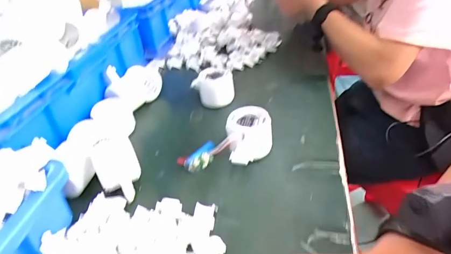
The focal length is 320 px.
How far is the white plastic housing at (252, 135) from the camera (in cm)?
43.3
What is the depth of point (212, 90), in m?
0.541
